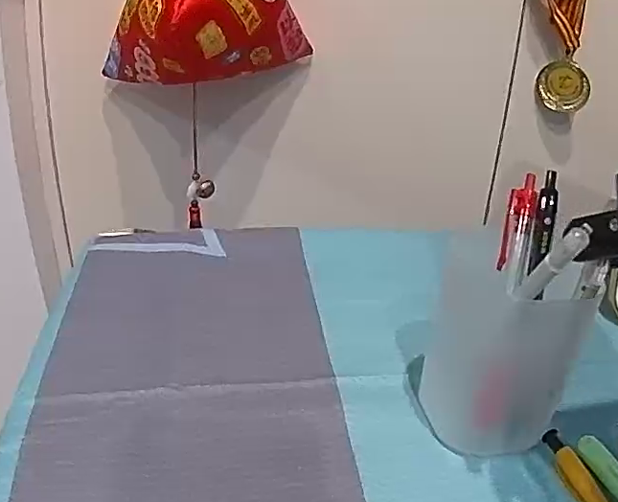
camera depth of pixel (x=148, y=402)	295 mm
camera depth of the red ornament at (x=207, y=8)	447 mm
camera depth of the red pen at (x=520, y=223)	273 mm
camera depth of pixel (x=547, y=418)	268 mm
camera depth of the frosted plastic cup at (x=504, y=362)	242 mm
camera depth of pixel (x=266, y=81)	632 mm
